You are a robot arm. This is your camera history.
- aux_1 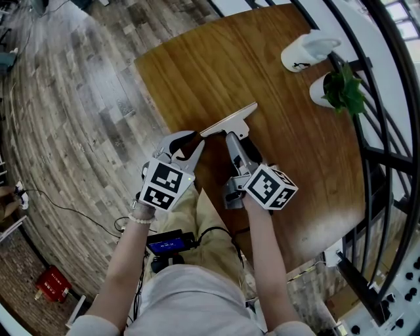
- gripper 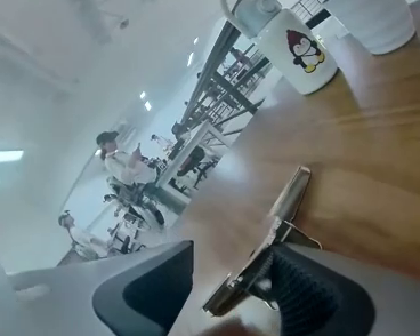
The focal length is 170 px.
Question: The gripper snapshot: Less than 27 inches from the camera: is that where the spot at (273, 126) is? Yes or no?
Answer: Yes.

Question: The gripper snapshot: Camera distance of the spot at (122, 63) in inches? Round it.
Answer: 127

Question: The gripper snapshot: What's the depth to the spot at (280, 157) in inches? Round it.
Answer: 9

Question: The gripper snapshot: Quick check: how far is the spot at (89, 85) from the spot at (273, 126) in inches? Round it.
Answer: 165

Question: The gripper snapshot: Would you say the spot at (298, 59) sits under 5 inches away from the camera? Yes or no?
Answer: No.

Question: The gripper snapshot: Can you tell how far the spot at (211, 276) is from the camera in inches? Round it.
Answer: 7

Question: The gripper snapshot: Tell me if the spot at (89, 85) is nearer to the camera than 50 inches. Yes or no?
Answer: No.

